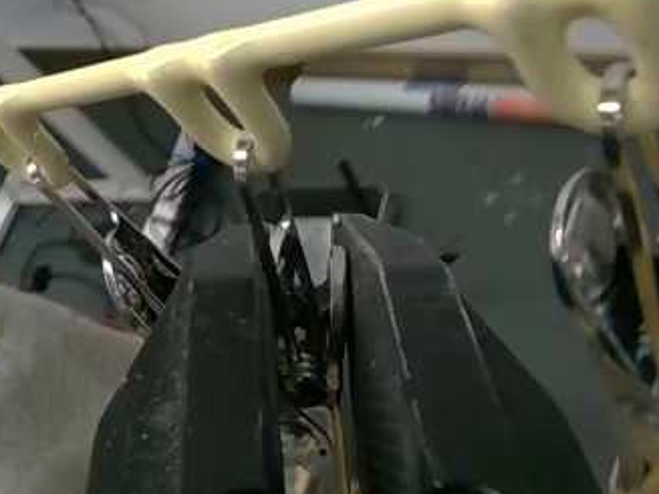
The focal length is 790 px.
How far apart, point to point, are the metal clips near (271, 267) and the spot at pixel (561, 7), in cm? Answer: 3.9 cm.
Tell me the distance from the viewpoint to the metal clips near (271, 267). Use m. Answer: 0.087 m.
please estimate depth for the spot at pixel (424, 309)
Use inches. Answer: 3.1 in.
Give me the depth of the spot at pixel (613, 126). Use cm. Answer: 8.5 cm.
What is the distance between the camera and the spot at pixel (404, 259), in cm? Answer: 8.6 cm.
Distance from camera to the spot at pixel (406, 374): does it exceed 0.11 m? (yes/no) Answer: No.
